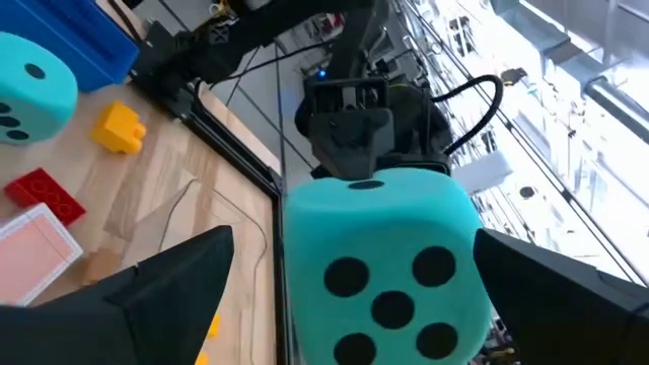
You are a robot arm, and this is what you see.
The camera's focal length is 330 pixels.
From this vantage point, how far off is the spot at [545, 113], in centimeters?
Close to 402.6 centimeters.
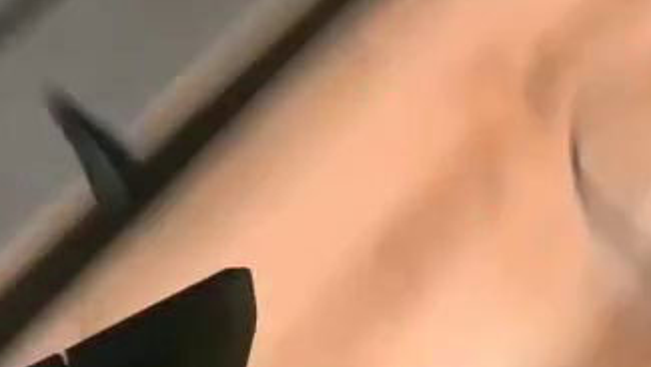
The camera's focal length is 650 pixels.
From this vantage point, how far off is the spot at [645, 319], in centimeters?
Close to 24.2 centimeters.
